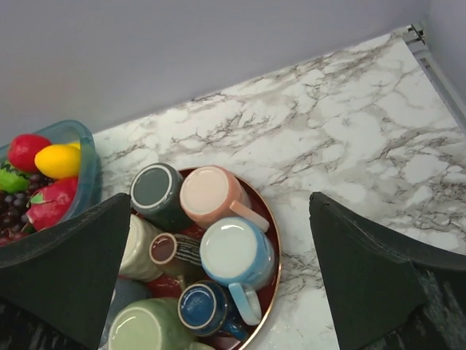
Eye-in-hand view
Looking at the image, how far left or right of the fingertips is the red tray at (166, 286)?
9cm to the left

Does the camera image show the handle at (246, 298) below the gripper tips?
Yes

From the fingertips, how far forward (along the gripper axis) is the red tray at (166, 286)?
About 8cm

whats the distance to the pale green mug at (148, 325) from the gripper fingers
About 29cm

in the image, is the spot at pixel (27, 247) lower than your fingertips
Yes

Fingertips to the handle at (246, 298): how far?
About 27cm

